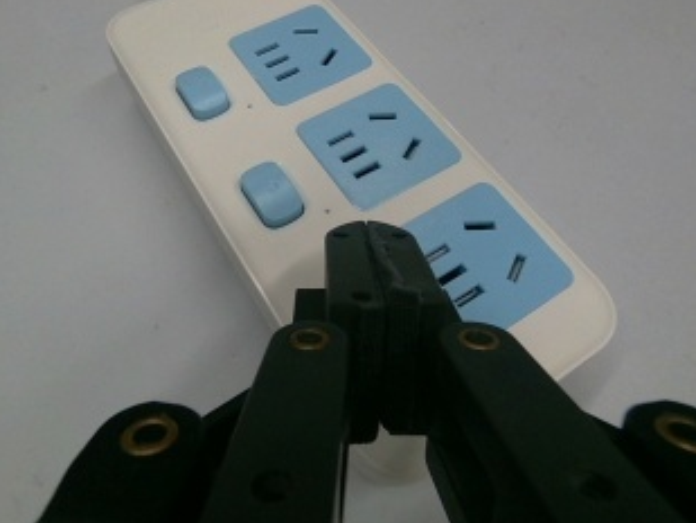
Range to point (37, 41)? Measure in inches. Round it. about 7 inches
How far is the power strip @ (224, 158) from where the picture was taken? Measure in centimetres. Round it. about 13 centimetres
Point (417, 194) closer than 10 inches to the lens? yes
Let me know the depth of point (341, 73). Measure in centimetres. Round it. about 15 centimetres
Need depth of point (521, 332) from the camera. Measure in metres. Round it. about 0.11 metres
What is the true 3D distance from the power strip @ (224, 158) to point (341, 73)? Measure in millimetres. about 45 millimetres
